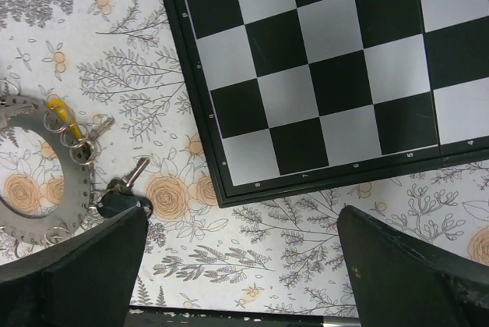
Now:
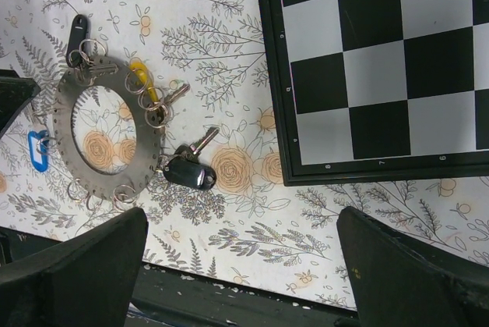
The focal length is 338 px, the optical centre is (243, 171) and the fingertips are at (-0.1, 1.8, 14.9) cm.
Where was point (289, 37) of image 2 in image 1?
[205, 67]
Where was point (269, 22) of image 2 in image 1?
[184, 53]
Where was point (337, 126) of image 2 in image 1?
[261, 146]
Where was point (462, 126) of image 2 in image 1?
[367, 135]
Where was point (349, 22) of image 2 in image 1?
[258, 50]
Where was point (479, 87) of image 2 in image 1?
[376, 101]
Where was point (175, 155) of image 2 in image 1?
[108, 190]
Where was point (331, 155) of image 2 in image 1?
[259, 174]
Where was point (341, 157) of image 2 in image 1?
[268, 174]
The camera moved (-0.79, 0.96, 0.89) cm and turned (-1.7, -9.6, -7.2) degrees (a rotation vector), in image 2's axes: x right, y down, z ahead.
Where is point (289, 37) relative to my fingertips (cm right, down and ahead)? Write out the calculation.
In image 1: (205, 67)
Lens distortion: small
Corrected for the turn = (205, 67) rotated by (1.7, 9.6, 7.2) degrees = (276, 56)
Parallax in y = 56 - 37 = 19 px
Pixels from centre = 56 - 171 = -115 px
Depth = (focal length * move down - pixels from centre * move ahead) / parallax = (338 * 0.96 - (-115) * 0.89) / 19 = (324.48 - (-102.35)) / 19 = 426.83 / 19 = 22.5 cm
Right of the camera = (x - centre x) * depth / focal length = (289 - 243) * 22.5 / 338 = 3.1 cm
Down from the camera = (y - centre y) * depth / focal length = (37 - 171) * 22.5 / 338 = -8.9 cm
From the fingertips = (right, down, depth) - fingertips = (3.1, -8.9, 22.5) - (-0.1, 1.8, 14.9) = (3.2, -10.7, 7.6) cm
Between the fingers? no
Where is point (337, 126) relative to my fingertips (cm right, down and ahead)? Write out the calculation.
In image 1: (261, 146)
Lens distortion: small
Corrected for the turn = (261, 146) rotated by (1.7, 9.6, 7.2) degrees = (323, 141)
Parallax in y = 141 - 126 = 15 px
Pixels from centre = 141 - 171 = -30 px
Depth = (focal length * move down - pixels from centre * move ahead) / parallax = (338 * 0.96 - (-30) * 0.89) / 15 = (324.48 - (-26.7)) / 15 = 351.18 / 15 = 23.4 cm
Right of the camera = (x - centre x) * depth / focal length = (337 - 243) * 23.4 / 338 = 6.5 cm
Down from the camera = (y - centre y) * depth / focal length = (126 - 171) * 23.4 / 338 = -3.1 cm
From the fingertips = (right, down, depth) - fingertips = (6.5, -3.1, 23.4) - (-0.1, 1.8, 14.9) = (6.6, -4.9, 8.5) cm
Between the fingers? no
